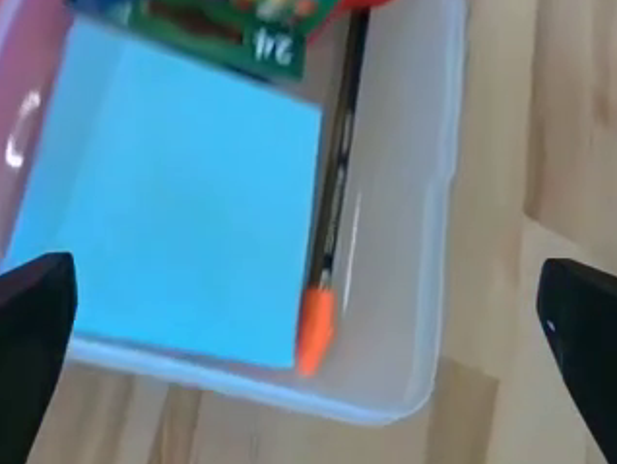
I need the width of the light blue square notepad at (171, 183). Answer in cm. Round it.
~8cm
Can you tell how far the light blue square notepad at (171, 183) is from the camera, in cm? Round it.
~17cm
